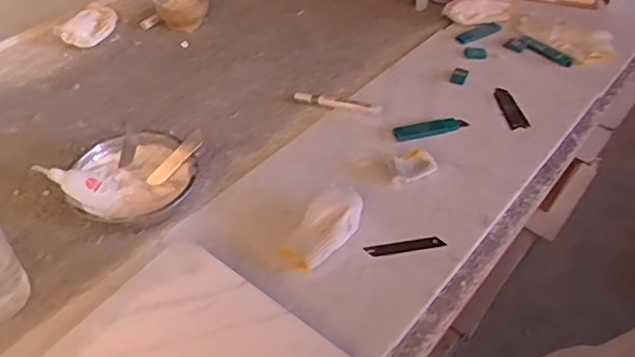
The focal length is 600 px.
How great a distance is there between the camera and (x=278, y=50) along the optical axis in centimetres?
106.1

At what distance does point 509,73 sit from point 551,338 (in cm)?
78.5

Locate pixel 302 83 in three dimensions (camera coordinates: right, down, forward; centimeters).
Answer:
(-2.5, -15.5, 98.4)

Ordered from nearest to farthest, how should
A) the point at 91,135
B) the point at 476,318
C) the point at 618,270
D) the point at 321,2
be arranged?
the point at 91,135, the point at 321,2, the point at 476,318, the point at 618,270

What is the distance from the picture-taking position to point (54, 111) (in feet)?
2.959

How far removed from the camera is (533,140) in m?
0.907

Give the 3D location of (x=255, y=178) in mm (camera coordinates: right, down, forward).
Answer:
(-85, -1, 815)

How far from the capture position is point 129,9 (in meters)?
1.171

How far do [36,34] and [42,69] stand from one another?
5.02 inches

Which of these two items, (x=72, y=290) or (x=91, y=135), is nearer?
(x=72, y=290)

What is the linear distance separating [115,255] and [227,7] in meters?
0.593

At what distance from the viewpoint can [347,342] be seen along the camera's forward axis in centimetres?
63.6

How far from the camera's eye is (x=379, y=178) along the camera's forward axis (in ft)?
2.688

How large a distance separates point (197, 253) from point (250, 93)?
0.376 meters

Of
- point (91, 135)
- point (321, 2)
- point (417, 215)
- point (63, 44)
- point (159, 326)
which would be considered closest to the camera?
point (159, 326)

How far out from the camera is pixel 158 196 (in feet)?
2.482

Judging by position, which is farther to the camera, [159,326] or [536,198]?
[536,198]

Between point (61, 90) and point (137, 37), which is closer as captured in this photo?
point (61, 90)

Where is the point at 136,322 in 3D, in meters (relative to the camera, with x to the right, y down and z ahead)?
(-0.182, 0.144, 0.603)

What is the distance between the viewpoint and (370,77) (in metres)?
1.006

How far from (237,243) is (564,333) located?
3.629ft

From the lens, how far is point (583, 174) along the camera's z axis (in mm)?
1605

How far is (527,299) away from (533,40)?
28.79 inches
